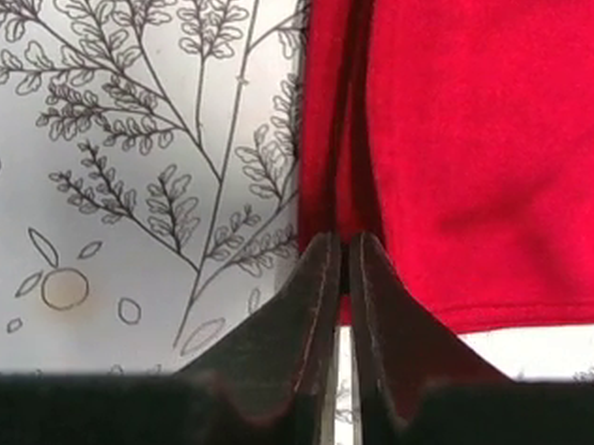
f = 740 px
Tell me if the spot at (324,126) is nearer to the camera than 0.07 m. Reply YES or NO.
NO
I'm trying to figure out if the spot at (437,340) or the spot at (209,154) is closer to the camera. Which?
spot at (437,340)
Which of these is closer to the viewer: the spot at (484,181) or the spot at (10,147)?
spot at (10,147)
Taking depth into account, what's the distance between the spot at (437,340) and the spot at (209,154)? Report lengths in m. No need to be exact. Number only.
0.07
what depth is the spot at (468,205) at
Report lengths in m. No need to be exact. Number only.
0.17
